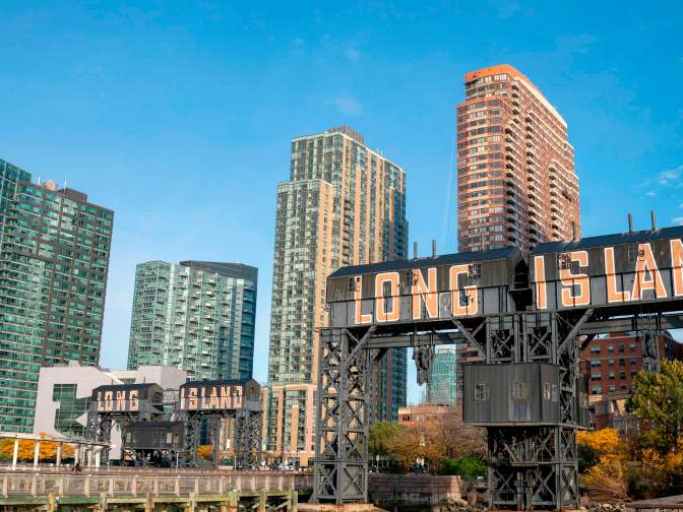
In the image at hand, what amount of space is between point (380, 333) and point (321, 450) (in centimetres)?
1060

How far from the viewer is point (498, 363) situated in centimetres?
5319

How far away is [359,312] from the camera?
6318cm

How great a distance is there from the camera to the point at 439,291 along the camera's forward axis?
2338 inches

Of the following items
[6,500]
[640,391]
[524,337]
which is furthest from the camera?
[640,391]

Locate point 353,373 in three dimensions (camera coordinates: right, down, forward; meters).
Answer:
(1.02, 9.50, 64.13)

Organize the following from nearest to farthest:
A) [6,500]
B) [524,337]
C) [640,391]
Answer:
[6,500], [524,337], [640,391]

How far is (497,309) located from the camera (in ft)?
186

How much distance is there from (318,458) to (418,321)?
13.7m

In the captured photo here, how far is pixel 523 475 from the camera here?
177 feet

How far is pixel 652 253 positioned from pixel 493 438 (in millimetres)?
16874

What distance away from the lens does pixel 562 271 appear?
54417mm

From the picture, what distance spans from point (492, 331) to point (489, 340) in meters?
0.79

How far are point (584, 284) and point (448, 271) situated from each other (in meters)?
10.2

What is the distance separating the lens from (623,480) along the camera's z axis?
68.5 meters

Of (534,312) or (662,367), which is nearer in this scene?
(534,312)

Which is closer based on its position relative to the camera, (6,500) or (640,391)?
(6,500)

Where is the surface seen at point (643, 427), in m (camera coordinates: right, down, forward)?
(27.97, 15.88, 71.90)

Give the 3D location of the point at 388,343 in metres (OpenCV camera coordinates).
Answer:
(3.80, 6.99, 62.72)

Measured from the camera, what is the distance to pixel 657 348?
51.2 meters

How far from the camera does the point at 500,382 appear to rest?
2053 inches

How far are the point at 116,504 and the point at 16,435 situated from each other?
75.7 ft
